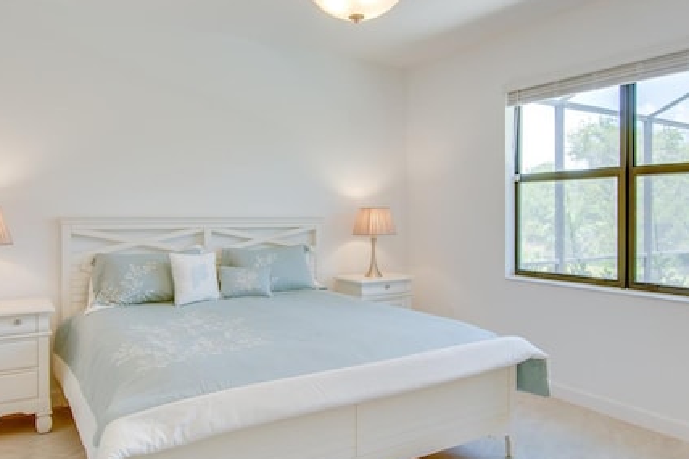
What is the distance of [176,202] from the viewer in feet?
12.0

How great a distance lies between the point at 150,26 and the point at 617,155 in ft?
10.6

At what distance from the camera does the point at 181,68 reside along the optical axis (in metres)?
3.68

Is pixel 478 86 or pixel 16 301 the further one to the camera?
pixel 478 86

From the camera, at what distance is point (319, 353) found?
2.16 m

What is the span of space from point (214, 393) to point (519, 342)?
151 centimetres

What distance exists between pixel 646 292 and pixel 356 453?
2.09 meters

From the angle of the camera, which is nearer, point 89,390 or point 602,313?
point 89,390

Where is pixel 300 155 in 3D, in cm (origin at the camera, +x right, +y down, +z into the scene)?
(-37, -62, 424)

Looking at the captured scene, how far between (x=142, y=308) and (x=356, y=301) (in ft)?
4.31

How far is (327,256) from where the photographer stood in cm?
441

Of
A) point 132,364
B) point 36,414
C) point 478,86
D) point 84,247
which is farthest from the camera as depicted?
point 478,86

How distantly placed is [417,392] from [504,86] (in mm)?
2547

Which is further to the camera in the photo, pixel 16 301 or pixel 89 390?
pixel 16 301

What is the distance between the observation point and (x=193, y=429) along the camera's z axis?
1.67 meters

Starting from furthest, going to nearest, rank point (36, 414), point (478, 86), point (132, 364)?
point (478, 86)
point (36, 414)
point (132, 364)

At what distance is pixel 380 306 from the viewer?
3188mm

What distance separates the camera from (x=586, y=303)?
134 inches

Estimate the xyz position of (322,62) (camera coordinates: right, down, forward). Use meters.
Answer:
(-0.19, -1.42, 4.34)

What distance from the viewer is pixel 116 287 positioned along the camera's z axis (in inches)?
122

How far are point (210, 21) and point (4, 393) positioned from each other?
104 inches

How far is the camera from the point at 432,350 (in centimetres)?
231

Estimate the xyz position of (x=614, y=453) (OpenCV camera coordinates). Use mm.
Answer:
(1377, 1145, 2711)
